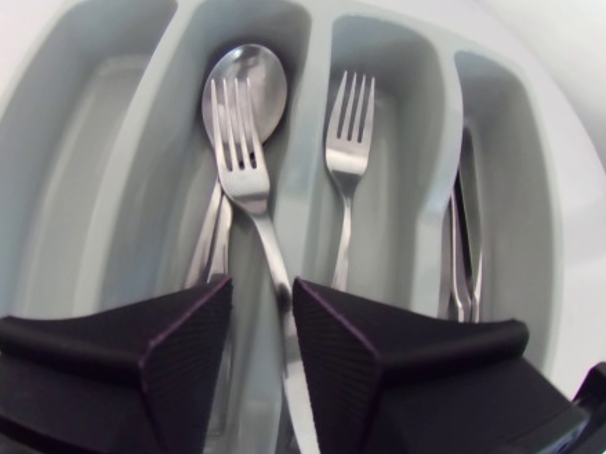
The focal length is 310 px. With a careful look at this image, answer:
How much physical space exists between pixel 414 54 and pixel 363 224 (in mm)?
91

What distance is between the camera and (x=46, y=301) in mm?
122

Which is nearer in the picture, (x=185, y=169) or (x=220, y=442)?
(x=220, y=442)

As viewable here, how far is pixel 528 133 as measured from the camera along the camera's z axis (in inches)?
5.38

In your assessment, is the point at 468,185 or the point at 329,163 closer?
the point at 329,163

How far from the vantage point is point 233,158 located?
0.447 feet

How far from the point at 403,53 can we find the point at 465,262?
116 mm

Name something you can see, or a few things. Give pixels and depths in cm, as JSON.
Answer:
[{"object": "spoon", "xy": [250, 73], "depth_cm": 14.4}, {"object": "fork", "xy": [238, 151], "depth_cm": 13.7}]

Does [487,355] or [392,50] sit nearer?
[487,355]

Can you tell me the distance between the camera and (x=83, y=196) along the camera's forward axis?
0.457 feet

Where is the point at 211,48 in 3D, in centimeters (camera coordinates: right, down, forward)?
(-4.6, -9.4, 14.1)

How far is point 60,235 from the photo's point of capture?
0.434 ft

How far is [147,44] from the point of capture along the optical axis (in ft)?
0.50

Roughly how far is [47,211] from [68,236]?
0.02 meters

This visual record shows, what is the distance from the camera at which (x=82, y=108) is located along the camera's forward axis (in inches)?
5.96

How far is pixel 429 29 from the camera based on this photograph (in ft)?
0.43

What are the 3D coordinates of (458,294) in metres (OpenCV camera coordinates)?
(0.084, 0.037, 0.151)

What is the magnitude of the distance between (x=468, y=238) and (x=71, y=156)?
23.3 cm
